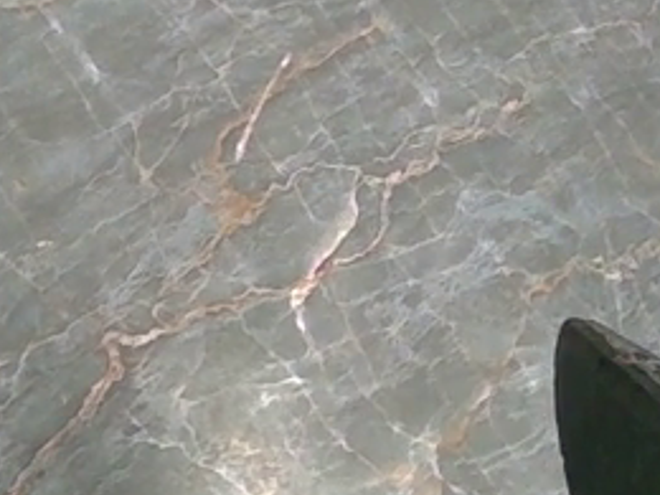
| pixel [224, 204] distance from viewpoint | 278 millimeters |
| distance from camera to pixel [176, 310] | 268 millimeters |
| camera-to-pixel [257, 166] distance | 283 millimeters |
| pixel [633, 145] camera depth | 322 millimeters |
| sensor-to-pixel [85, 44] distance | 274 millimeters |
